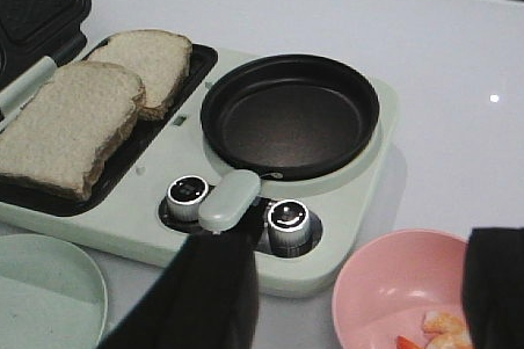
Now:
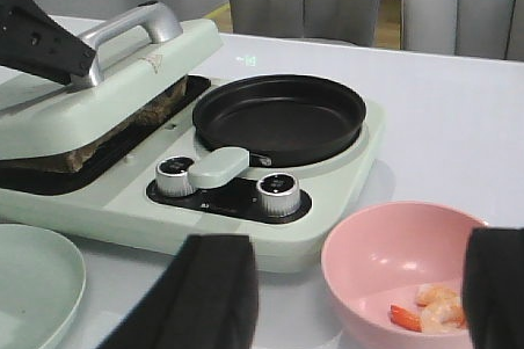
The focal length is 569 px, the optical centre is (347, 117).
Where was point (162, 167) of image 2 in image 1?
[173, 192]
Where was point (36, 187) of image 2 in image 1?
[52, 207]
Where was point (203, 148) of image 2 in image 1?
[213, 154]
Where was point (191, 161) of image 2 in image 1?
[202, 184]
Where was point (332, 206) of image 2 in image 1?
[343, 234]
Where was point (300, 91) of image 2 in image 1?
[311, 72]
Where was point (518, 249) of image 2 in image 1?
on the gripper
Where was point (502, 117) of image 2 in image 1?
[520, 85]
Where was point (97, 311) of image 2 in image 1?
hidden
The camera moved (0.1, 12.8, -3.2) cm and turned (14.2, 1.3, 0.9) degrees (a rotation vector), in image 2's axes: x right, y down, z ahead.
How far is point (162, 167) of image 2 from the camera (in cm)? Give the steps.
In image 1: (173, 192)
Lens distortion: small
Corrected for the turn = (173, 192) rotated by (-14.2, -1.3, -0.9) degrees = (149, 348)
Shift in y = 348 − 167 = 181 px
Pixels from centre = 348 − 117 = 231 px
Depth = (focal length × move down − pixels from centre × move ahead) ÷ shift = (569 × 12.8 − 231 × (-3.2)) ÷ 181 = (7283.2 − (-739.2)) ÷ 181 = 8022.4 ÷ 181 = 44.3 cm
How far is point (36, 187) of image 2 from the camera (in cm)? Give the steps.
In image 1: (52, 207)
Lens distortion: small
Corrected for the turn = (52, 207) rotated by (-14.2, -1.3, -0.9) degrees = (15, 368)
Shift in y = 368 − 187 = 181 px
Pixels from centre = 368 − 117 = 251 px
Depth = (focal length × move down − pixels from centre × move ahead) ÷ shift = (569 × 12.8 − 251 × (-3.2)) ÷ 181 = (7283.2 − (-803.2)) ÷ 181 = 8086.4 ÷ 181 = 44.7 cm
